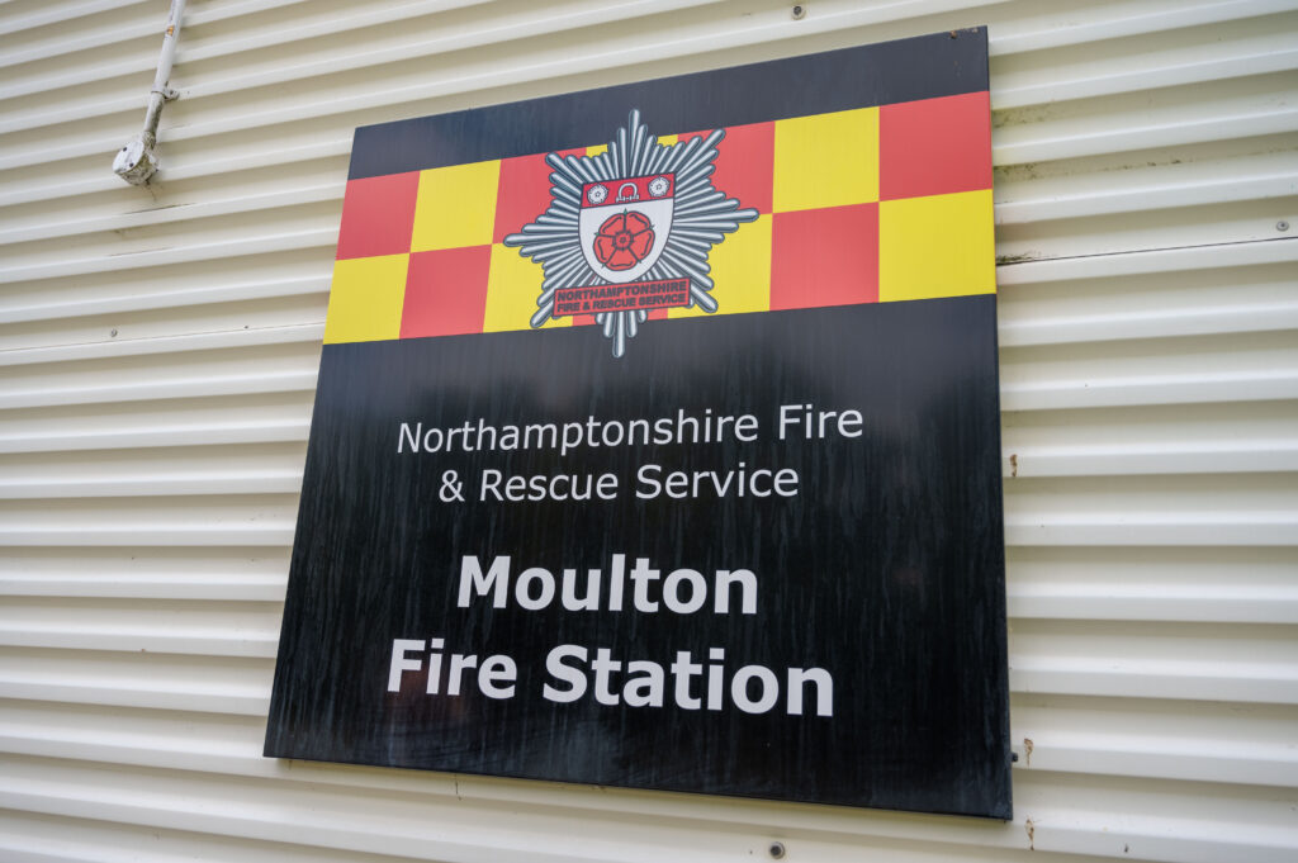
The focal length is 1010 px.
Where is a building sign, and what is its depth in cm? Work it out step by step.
Location: (668, 445)
Opposite edges: (454, 769), (928, 37)
Apparent size = √((928 - 454)² + (769 - 37)²) = 872 px
Actual size ≈ 145.0 cm
Depth = focal length · actual size / apparent size = 1010 · 145.0 / 872 = 167.9 cm
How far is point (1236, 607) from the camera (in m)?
1.420
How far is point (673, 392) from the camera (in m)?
1.697
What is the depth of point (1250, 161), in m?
1.583
